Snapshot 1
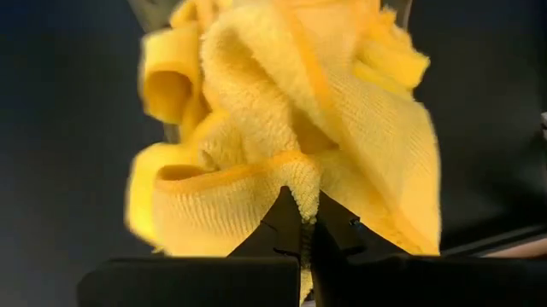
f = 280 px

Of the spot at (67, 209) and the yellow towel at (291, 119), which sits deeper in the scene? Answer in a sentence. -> The spot at (67, 209) is further away.
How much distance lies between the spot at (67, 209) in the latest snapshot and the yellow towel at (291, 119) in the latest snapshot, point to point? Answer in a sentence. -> The distance is about 0.28 metres.
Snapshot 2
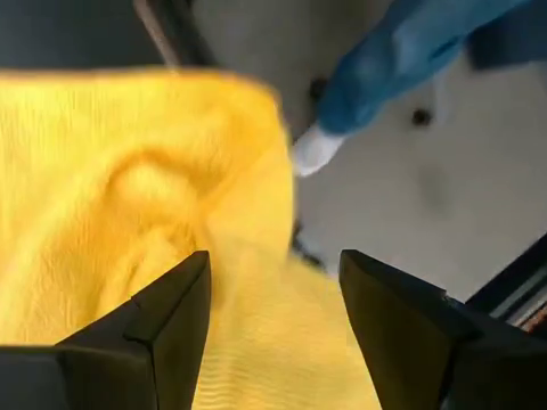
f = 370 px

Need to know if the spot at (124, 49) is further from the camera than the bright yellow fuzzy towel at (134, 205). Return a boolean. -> true
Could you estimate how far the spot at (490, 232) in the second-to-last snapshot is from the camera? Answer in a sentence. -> It's roughly 0.31 metres from the lens.
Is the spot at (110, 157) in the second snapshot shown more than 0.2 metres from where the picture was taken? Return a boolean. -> false
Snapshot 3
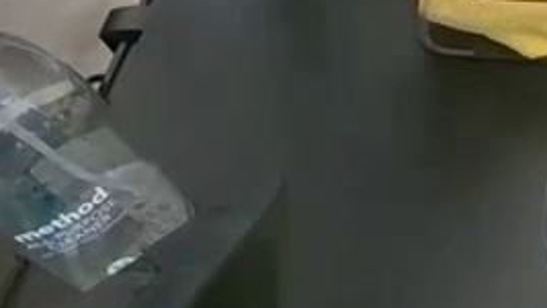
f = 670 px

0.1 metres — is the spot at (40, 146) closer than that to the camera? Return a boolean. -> false
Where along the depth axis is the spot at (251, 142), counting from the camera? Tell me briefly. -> About 0.46 metres.
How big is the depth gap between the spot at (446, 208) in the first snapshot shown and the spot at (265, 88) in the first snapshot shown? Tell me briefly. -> Around 0.19 metres, I think.
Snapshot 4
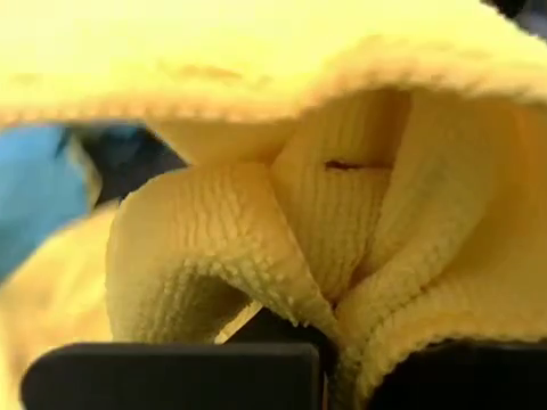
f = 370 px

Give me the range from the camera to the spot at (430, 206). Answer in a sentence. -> Its depth is about 0.07 metres.
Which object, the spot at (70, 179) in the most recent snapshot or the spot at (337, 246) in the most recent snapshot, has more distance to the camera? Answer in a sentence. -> It's the spot at (70, 179) in the most recent snapshot.
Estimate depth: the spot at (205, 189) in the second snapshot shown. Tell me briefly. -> Estimated at 0.14 metres.
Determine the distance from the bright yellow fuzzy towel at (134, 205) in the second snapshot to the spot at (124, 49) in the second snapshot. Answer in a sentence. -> I get 0.07 metres.
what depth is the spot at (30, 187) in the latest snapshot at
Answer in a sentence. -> It's 0.35 metres away.
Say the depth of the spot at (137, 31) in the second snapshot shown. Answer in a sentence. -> The depth is 0.16 metres.
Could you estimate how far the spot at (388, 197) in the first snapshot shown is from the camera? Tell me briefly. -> 0.12 metres.
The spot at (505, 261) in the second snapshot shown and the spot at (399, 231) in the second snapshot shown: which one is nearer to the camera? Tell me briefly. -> The spot at (399, 231) in the second snapshot shown.
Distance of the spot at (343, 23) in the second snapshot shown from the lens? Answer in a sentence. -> It's about 0.21 metres away.
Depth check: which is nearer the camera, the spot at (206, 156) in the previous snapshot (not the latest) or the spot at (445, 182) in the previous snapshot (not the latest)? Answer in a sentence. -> The nearer one is the spot at (445, 182) in the previous snapshot (not the latest).
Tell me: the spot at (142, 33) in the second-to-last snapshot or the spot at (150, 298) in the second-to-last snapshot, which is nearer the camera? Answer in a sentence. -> The nearer one is the spot at (150, 298) in the second-to-last snapshot.
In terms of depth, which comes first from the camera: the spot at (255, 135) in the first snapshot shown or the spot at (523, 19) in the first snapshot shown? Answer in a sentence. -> The spot at (255, 135) in the first snapshot shown is the nearer one.
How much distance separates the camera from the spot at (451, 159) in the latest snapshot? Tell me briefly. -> Estimated at 0.06 metres.
